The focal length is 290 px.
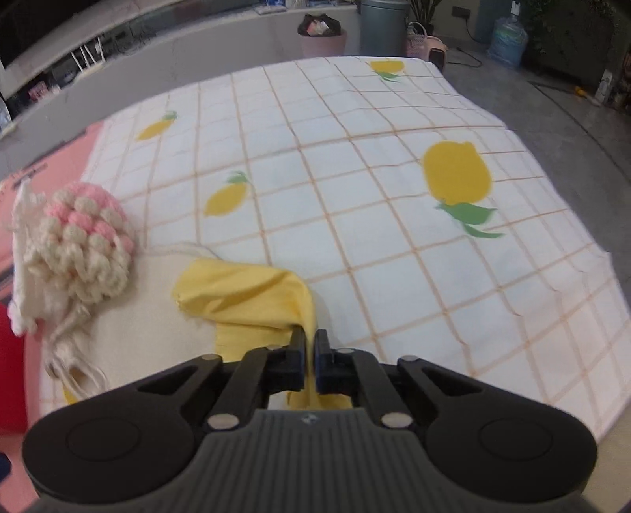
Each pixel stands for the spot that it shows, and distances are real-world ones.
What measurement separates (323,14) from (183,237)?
52.05 inches

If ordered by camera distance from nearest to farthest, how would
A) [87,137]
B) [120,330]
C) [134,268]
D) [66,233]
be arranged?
[66,233] < [120,330] < [134,268] < [87,137]

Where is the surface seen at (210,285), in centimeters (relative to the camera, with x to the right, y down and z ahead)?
(-5.3, 1.1, 15.0)

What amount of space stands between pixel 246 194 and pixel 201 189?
1.77 inches

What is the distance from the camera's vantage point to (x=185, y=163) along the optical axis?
26.3 cm

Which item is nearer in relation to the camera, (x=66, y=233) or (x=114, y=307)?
(x=66, y=233)

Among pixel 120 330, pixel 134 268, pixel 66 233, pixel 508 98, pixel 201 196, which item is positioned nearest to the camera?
pixel 66 233

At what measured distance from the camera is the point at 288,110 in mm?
298

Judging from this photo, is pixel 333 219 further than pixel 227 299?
Yes

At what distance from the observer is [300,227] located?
0.702 feet

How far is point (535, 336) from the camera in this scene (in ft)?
0.526

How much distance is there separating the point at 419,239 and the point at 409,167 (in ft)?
0.259

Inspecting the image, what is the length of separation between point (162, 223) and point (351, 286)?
0.163 m

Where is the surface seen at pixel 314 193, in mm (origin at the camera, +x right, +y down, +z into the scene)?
(2, -57, 230)

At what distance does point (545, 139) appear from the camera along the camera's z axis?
1.016m

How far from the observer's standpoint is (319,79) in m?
0.337

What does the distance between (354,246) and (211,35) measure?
60.12 inches

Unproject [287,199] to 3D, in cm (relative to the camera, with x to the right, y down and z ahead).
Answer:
(-1.8, -5.2, 22.9)

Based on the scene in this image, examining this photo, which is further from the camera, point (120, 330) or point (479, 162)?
point (479, 162)

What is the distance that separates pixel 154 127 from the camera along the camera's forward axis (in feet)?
1.021

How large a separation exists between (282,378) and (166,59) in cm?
166.0

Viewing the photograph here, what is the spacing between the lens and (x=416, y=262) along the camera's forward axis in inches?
7.67

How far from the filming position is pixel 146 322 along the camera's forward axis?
0.594 feet
